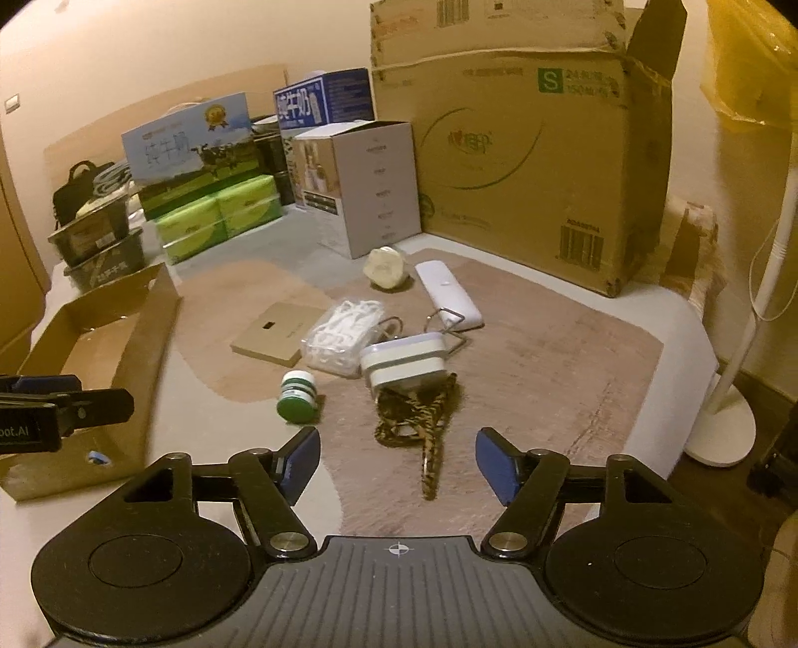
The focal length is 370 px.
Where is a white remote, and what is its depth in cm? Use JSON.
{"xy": [449, 294], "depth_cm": 38.8}
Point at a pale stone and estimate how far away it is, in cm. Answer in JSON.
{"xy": [384, 267], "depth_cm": 43.2}
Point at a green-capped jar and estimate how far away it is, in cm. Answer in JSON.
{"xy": [297, 393], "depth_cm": 28.4}
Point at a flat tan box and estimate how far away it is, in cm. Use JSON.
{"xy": [277, 332], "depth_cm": 38.3}
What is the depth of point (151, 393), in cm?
33.0
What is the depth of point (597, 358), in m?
0.31
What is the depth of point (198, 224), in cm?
62.4
